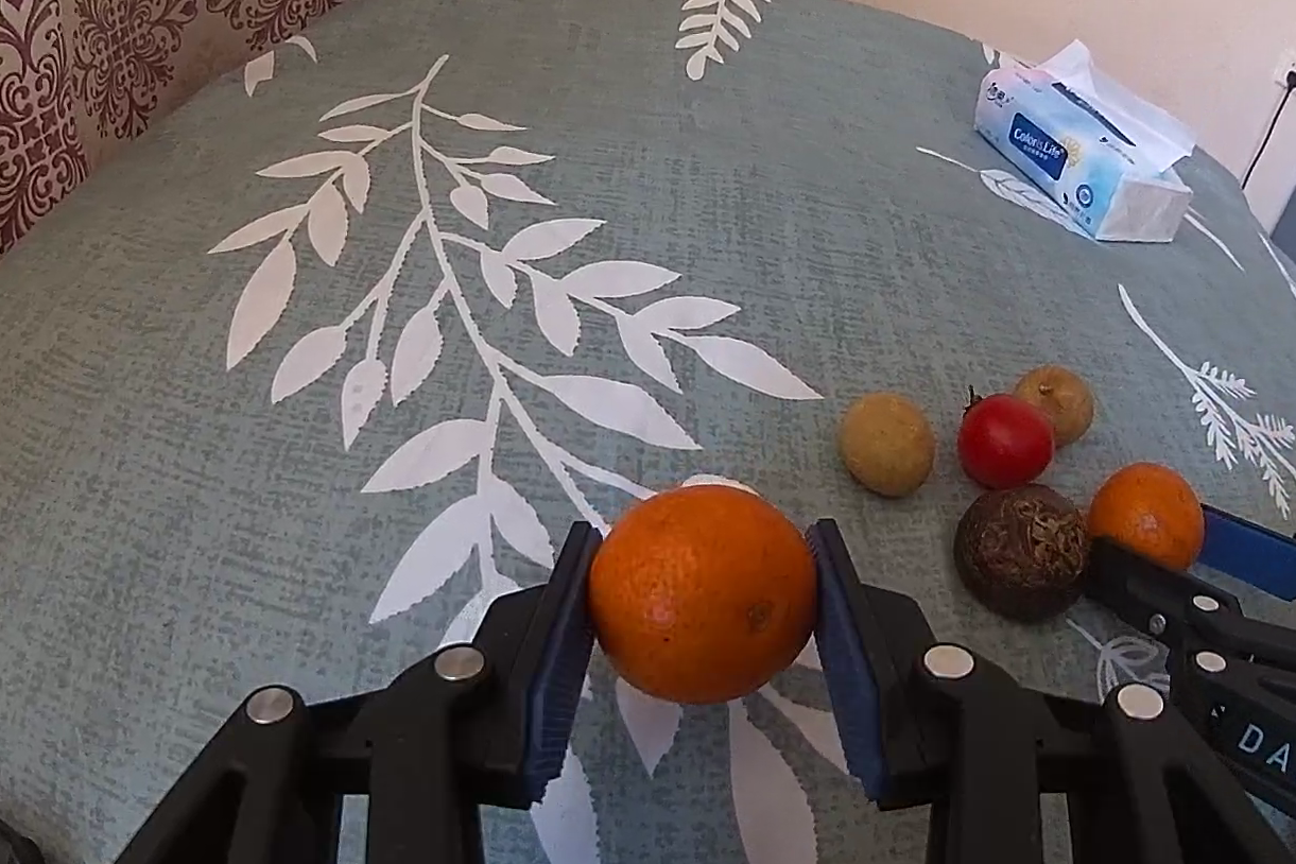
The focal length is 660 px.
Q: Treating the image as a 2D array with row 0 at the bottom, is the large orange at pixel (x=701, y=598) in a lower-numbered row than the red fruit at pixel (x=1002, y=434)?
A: yes
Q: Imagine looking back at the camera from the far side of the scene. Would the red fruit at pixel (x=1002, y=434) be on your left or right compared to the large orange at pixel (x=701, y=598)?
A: left
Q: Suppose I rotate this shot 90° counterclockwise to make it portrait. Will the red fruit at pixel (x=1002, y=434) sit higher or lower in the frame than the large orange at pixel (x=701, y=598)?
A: higher
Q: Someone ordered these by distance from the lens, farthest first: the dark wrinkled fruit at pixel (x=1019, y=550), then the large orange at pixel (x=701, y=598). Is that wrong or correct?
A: correct
